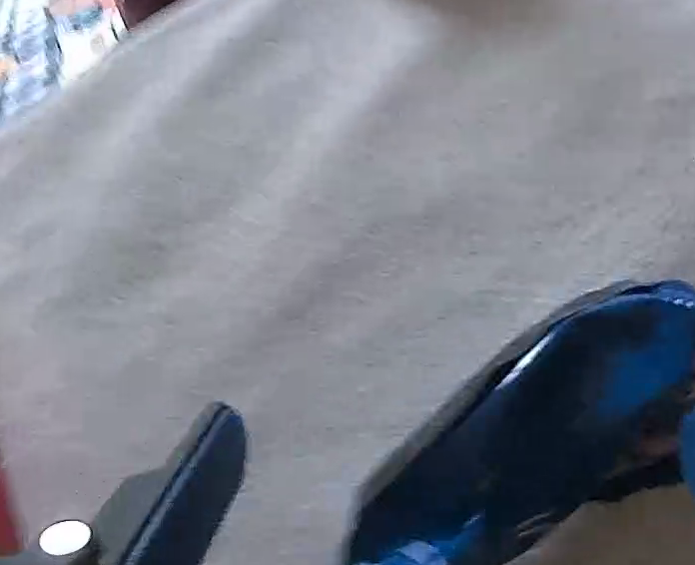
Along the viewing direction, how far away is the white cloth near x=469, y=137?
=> Roughly 21.5 cm
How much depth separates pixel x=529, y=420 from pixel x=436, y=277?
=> Roughly 7.0 cm
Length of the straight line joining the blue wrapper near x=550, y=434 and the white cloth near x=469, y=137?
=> Roughly 12.9 cm
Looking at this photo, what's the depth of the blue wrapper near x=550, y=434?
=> Roughly 11.7 cm
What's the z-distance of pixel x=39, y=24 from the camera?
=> Roughly 117.4 cm
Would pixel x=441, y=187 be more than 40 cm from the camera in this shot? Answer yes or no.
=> No
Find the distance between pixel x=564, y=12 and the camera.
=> Roughly 24.2 cm
